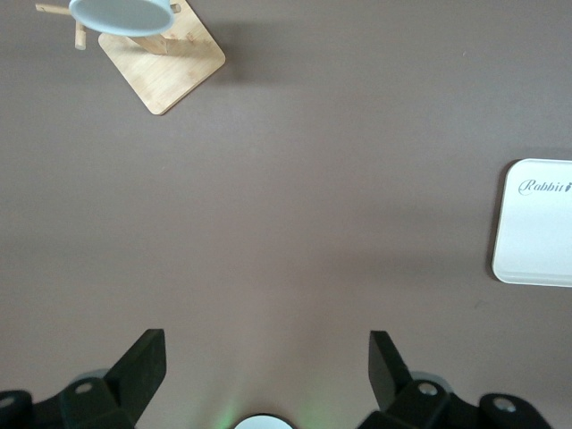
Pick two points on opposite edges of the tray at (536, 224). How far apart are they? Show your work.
Real span ≈ 22.5 cm
Opposite edges: (531, 158), (531, 284)
Span in the image = 284 − 158 = 126 px
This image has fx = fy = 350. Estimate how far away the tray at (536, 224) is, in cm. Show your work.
Distance from the camera = focal length × real span ÷ span in the image = 350 × 22.5 ÷ 126 = 62.5 cm
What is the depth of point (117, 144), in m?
0.617
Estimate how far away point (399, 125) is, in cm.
58.8
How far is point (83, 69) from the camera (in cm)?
59.8
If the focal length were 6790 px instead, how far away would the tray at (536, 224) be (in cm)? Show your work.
Distance from the camera = focal length × real span ÷ span in the image = 6790 × 22.5 ÷ 126 = 1212.5 cm
